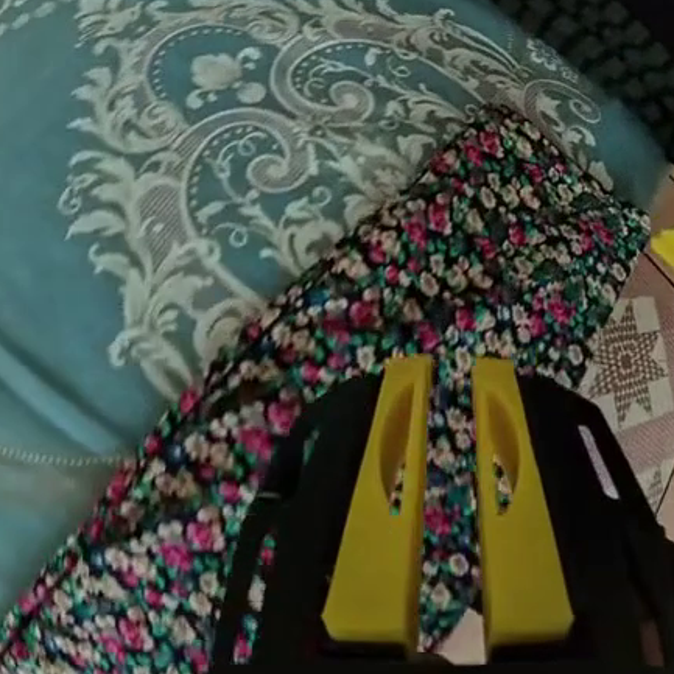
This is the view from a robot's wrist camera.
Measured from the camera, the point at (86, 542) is 0.303 m away.
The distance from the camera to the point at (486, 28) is 0.456 m.
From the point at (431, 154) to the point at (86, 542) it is 0.463 m.
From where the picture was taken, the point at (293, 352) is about 0.354 m away.
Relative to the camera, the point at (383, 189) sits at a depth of 0.403 m.
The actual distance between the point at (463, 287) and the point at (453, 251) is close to 0.034 m.
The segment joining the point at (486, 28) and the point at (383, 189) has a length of 0.286 m.
